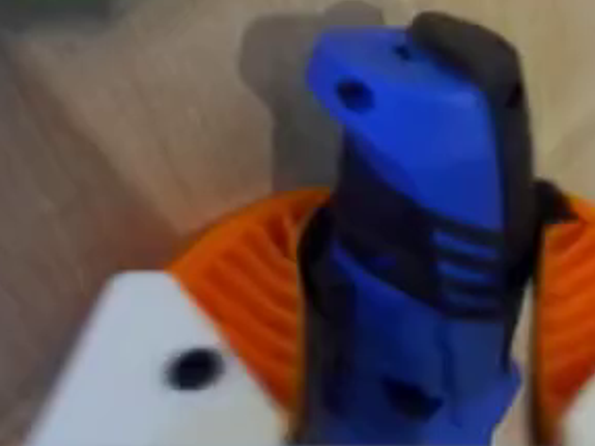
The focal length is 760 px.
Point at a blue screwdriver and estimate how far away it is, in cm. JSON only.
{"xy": [417, 204], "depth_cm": 16.5}
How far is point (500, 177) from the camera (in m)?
0.16
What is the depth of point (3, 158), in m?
0.14
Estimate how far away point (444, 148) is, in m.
0.16
